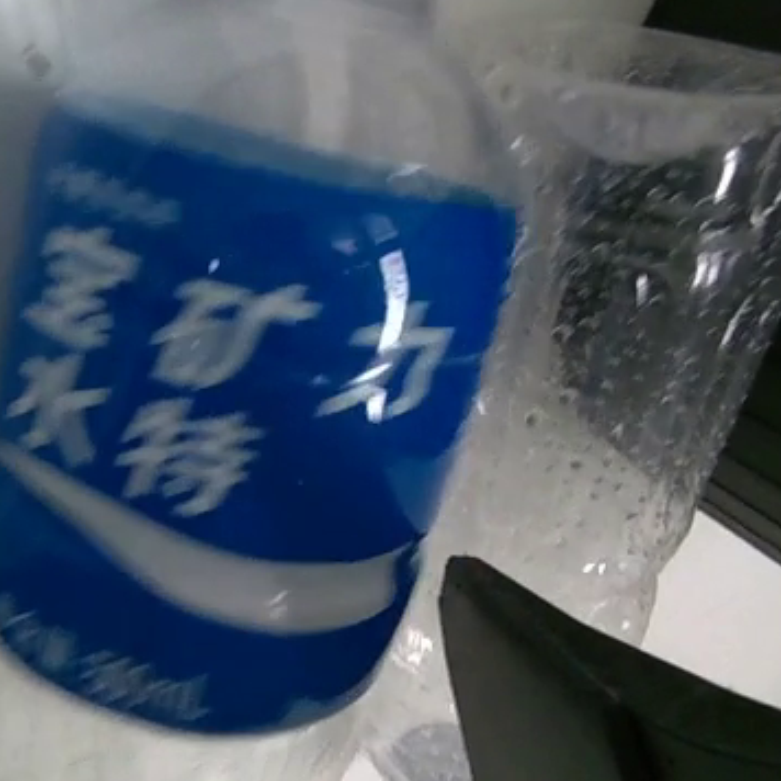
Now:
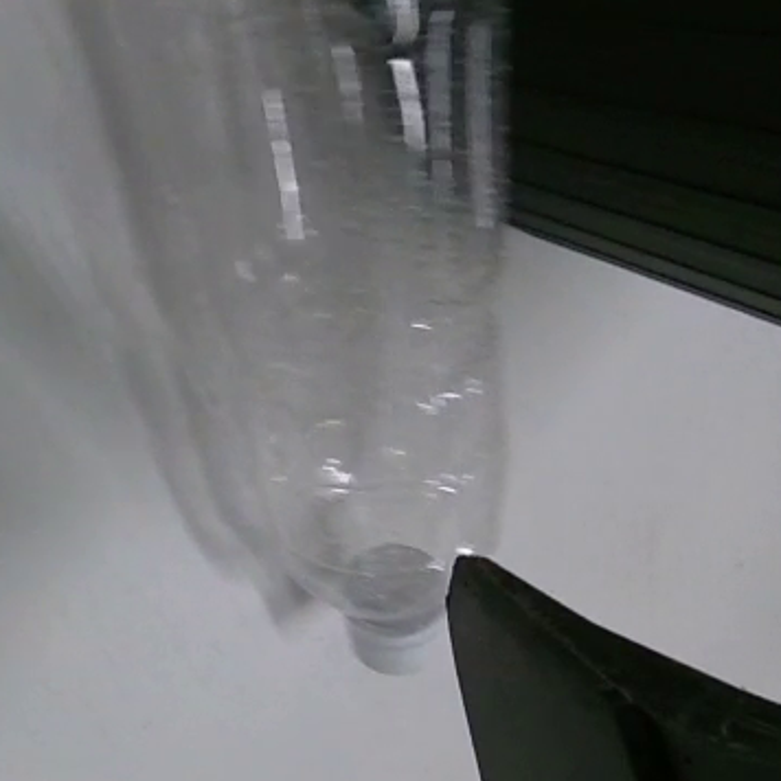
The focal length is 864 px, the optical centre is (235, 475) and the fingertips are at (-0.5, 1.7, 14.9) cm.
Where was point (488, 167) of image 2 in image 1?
[719, 430]
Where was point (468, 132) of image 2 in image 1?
[722, 399]
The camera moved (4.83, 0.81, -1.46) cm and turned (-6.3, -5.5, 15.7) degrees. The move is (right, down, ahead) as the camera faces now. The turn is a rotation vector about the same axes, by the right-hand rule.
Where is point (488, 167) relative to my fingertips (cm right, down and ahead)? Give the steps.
Same point in image 1: (719, 430)
Lens distortion: small
Corrected for the turn = (719, 430) rotated by (6.3, 5.5, -15.7) degrees = (798, 176)
Parallax in x = 798 − 488 = 310 px
Pixels from centre = 798 − 235 = 563 px
Depth = (focal length × move right − pixels from centre × move ahead) / parallax = (864 × 4.83 − 563 × (-1.46)) / 310 = (4173.12 − (-821.98)) / 310 = 4995.1 / 310 = 16.1 cm
Right of the camera = (x − centre x) × depth / focal length = (488 − 235) × 16.1 / 864 = 4.7 cm
Down from the camera = (y − centre y) × depth / focal length = (167 − 475) × 16.1 / 864 = -5.7 cm
Offset = (right, down, depth) − fingertips = (4.7, -5.7, 16.1) − (-0.5, 1.7, 14.9) = (5.2, -7.4, 1.2) cm
Between the fingers? no
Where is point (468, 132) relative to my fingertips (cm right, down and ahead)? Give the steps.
Same point in image 1: (722, 399)
Lens distortion: small
Corrected for the turn = (722, 399) rotated by (6.3, 5.5, -15.7) degrees = (795, 142)
Parallax in x = 795 − 468 = 327 px
Pixels from centre = 795 − 235 = 560 px
Depth = (focal length × move right − pixels from centre × move ahead) / parallax = (864 × 4.83 − 560 × (-1.46)) / 327 = (4173.12 − (-817.6)) / 327 = 4990.72 / 327 = 15.3 cm
Right of the camera = (x − centre x) × depth / focal length = (468 − 235) × 15.3 / 864 = 4.1 cm
Down from the camera = (y − centre y) × depth / focal length = (132 − 475) × 15.3 / 864 = -6.1 cm
Offset = (right, down, depth) − fingertips = (4.1, -6.1, 15.3) − (-0.5, 1.7, 14.9) = (4.6, -7.8, 0.4) cm
Between the fingers? no
